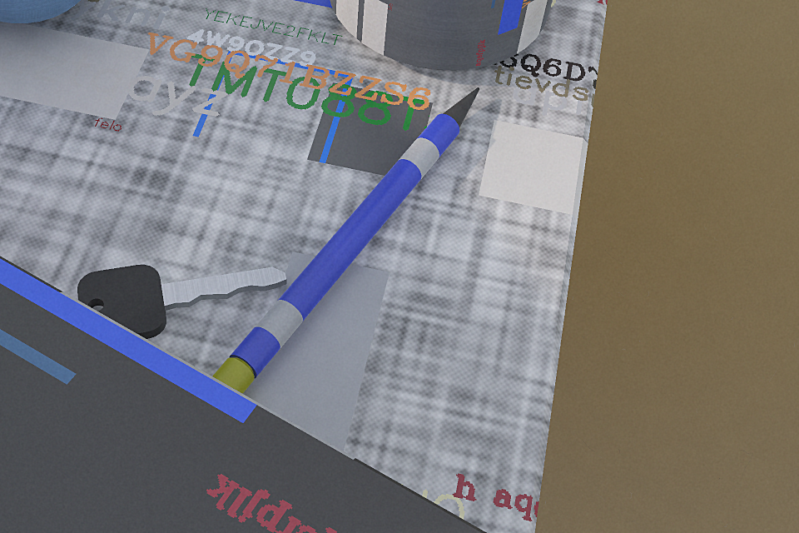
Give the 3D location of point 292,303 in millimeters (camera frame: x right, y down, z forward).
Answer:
(-28, 10, 283)

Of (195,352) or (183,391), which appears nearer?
(183,391)

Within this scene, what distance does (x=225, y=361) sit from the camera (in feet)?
0.898

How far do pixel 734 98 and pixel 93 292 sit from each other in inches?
41.72

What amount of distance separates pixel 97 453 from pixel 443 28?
19.0 centimetres

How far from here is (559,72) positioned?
0.352m

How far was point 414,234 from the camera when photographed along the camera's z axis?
310 mm

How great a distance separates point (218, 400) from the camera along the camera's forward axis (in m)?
0.184

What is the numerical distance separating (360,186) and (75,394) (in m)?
0.149

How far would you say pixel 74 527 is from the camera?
170 millimetres

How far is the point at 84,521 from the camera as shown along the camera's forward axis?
0.171 meters

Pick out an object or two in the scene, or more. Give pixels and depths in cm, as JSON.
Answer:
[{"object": "pen", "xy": [341, 250], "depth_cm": 29.4}]

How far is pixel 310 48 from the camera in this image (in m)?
0.349

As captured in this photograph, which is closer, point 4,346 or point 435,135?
point 4,346

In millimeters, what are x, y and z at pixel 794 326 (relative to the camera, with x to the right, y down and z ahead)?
(380, 57, 1051)

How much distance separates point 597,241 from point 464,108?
782mm

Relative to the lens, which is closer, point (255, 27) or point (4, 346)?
point (4, 346)

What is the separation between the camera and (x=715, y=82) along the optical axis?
1236 millimetres
